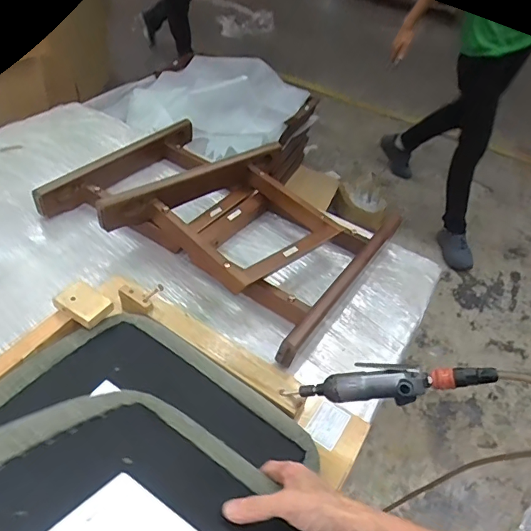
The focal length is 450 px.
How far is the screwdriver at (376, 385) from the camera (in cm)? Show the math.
Opposite edges: (280, 393), (498, 376)
Actual size parallel to the image plane ≈ 29.8 cm
Size in pixels = sqrt((498 - 280)^2 + (393 - 376)^2) = 219 px
Distance from the camera = focal length * actual size / size in pixels = 450 * 29.8 / 219 = 61.2 cm
